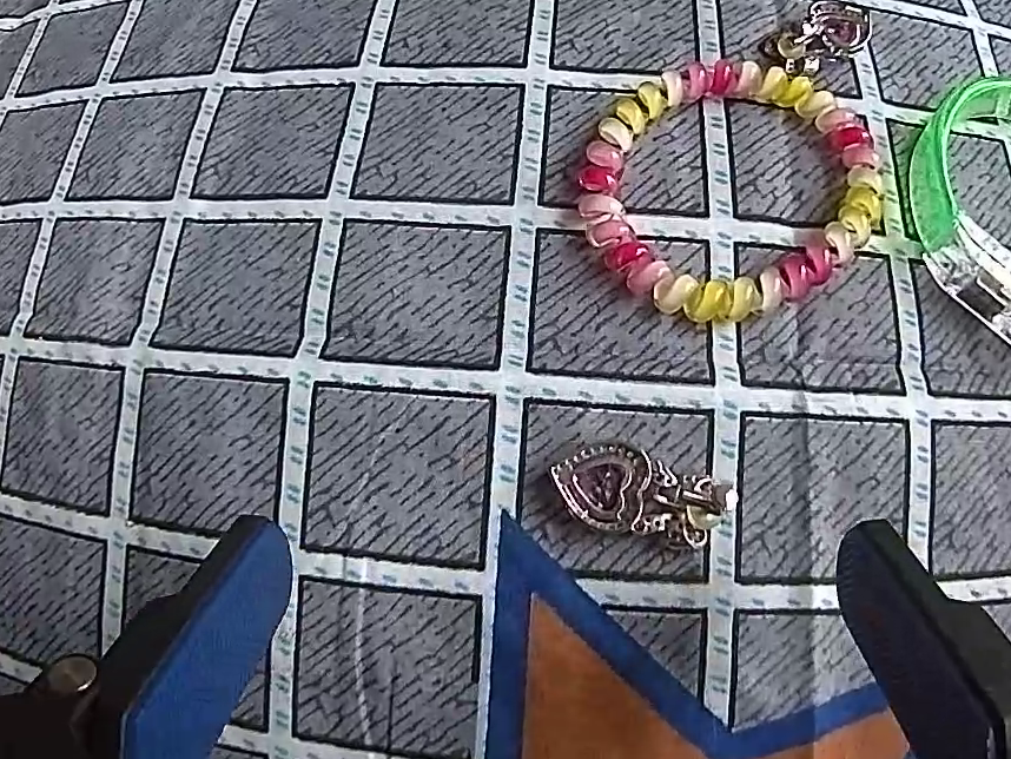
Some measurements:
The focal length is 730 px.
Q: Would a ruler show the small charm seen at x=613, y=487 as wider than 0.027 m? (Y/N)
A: N
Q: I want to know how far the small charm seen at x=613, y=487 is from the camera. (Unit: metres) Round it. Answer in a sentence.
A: In camera coordinates, the small charm seen at x=613, y=487 has a depth of 0.13 m.
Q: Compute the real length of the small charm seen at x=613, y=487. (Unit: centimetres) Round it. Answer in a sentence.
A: The true length of the small charm seen at x=613, y=487, not its pixel size, is 3 cm.
